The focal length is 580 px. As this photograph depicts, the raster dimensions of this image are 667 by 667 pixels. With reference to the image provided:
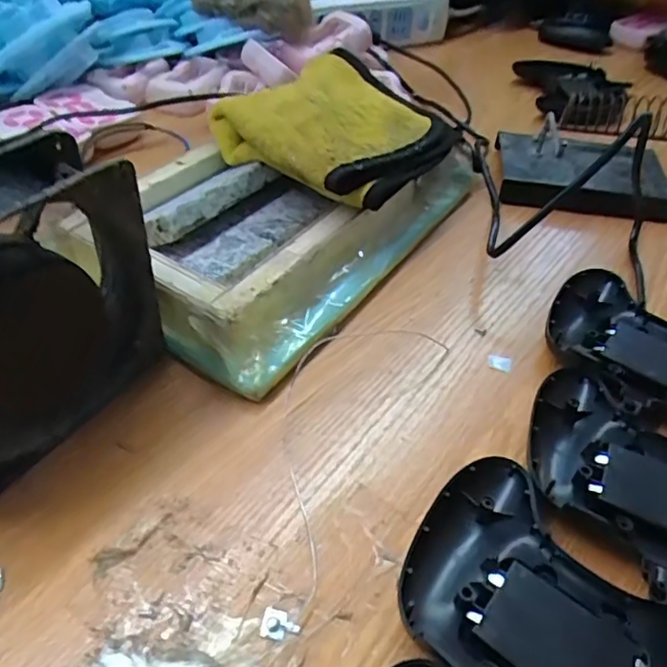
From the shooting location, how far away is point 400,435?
0.933ft

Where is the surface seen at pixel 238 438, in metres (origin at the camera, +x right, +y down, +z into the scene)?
(-0.046, 0.051, 0.281)

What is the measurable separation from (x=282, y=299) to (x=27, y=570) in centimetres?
16.6

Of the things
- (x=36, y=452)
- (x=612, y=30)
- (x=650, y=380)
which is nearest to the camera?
(x=36, y=452)

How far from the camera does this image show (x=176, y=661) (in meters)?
0.207

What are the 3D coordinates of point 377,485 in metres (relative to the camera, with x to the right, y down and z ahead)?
(0.020, 0.070, 0.265)

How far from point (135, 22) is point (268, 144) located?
31.5 cm

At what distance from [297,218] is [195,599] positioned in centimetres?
23.2

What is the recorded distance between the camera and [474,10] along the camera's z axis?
2.199ft

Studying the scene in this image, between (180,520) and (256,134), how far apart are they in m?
0.232

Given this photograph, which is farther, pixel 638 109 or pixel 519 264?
pixel 638 109

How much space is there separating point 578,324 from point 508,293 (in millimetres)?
52

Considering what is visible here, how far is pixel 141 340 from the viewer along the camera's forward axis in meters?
0.294

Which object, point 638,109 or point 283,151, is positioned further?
point 638,109

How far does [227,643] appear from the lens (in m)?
0.213

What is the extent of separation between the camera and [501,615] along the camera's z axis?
213 mm

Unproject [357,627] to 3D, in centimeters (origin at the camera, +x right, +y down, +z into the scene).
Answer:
(0.9, 11.2, 22.0)

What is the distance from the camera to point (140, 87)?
53.9 centimetres

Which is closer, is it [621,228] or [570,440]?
[570,440]

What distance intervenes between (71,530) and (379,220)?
25.0 centimetres

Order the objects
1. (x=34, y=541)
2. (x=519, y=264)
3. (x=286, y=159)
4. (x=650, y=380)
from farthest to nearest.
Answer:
(x=519, y=264) → (x=286, y=159) → (x=650, y=380) → (x=34, y=541)

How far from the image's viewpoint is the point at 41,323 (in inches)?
9.81

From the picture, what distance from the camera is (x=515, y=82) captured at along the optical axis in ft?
2.066
